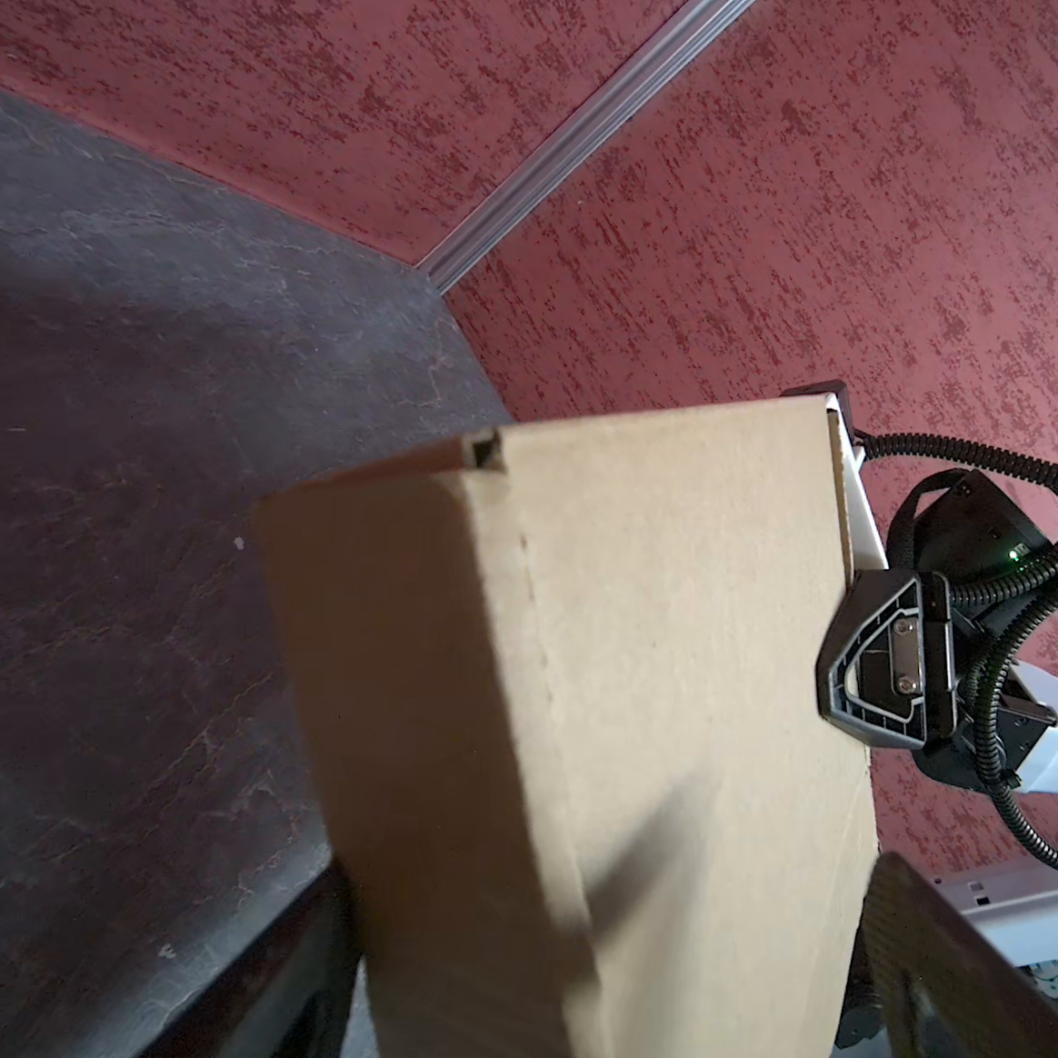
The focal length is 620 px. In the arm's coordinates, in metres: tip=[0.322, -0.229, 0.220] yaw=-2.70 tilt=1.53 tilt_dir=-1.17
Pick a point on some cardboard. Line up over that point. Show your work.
Cardboard: pixel (558, 600)
Going straight down, the gripper lands at: (609, 896)
Error right in the picture ~ -0.040 m
Error up in the picture ~ 0.008 m
Picture right, in the arm's axes = (cos(yaw), sin(yaw)) = (cos(-2.70), sin(-2.70)) = (-0.904, -0.427)
Picture up, in the arm's axes = (-sin(yaw), cos(yaw)) = (0.427, -0.904)
Move = error right * picture right + error up * picture up = -0.040 * (-0.904, -0.427) + 0.008 * (0.427, -0.904) = (0.040, 0.010) m
New position = tip + move = (0.322, -0.229) + (0.040, 0.010) = (0.362, -0.219) m
Distance to move = sqrt(0.040**2 + 0.010**2) = 0.041 m
Already lined up (within 0.02 m)? 0.041 >= 0.02, so no
